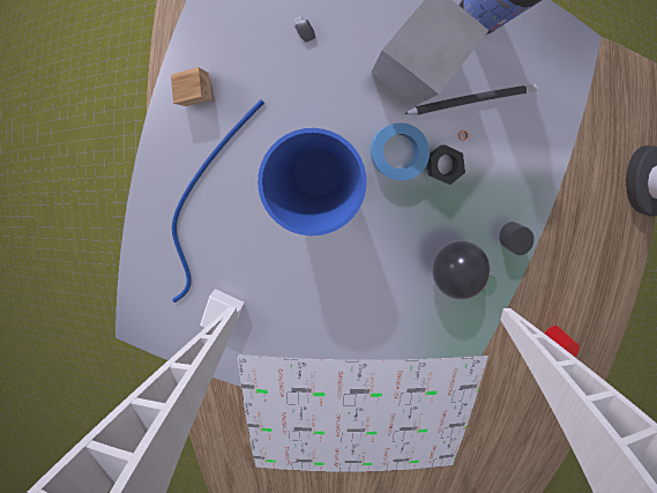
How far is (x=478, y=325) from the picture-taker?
361 millimetres

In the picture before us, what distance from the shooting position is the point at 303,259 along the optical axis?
342 mm

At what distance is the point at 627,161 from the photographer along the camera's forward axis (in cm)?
30.2

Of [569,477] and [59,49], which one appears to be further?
[569,477]

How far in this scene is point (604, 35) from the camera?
87.8 cm

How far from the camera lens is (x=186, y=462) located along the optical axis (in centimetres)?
148.4

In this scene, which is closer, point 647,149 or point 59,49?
point 647,149

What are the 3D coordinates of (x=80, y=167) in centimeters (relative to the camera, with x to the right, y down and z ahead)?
(-95.1, -29.8, 107.0)

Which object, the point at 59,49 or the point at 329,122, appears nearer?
the point at 329,122

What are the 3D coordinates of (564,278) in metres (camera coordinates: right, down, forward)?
(0.280, 0.039, 0.345)

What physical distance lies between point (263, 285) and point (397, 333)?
15.2 cm

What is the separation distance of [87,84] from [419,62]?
1.32 m

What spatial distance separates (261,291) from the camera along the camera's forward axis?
353 mm

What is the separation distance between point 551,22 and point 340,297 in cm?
38.2

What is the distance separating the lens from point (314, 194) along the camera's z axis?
0.32 m

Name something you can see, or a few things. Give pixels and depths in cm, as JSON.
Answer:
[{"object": "nut", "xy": [455, 169], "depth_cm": 30.3}, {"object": "cup", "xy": [312, 181], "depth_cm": 31.7}, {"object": "block", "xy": [428, 49], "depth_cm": 21.5}, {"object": "ball", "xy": [461, 269], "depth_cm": 28.6}, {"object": "cap", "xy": [516, 238], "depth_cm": 30.7}]

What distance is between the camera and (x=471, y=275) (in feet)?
0.93

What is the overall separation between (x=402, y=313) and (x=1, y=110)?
71.64 inches
